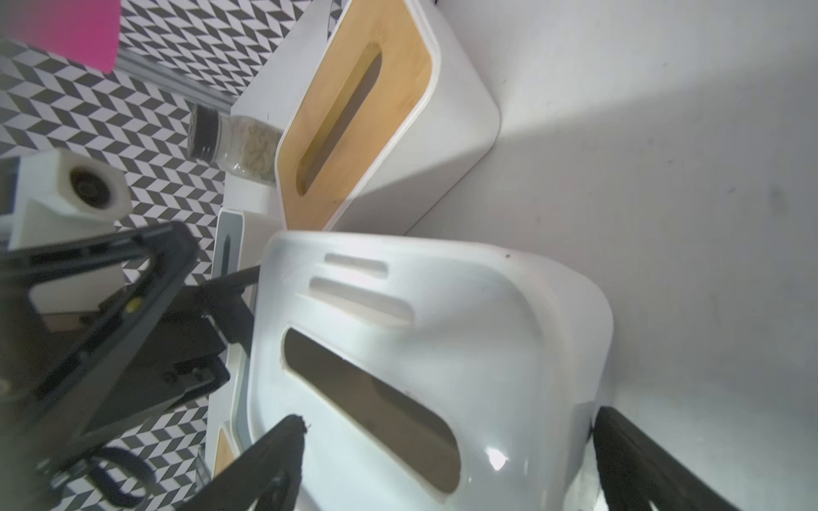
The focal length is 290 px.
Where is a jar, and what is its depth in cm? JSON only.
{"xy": [234, 144], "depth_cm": 24.5}
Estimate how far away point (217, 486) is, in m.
0.063
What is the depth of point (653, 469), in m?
0.067
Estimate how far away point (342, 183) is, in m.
0.176
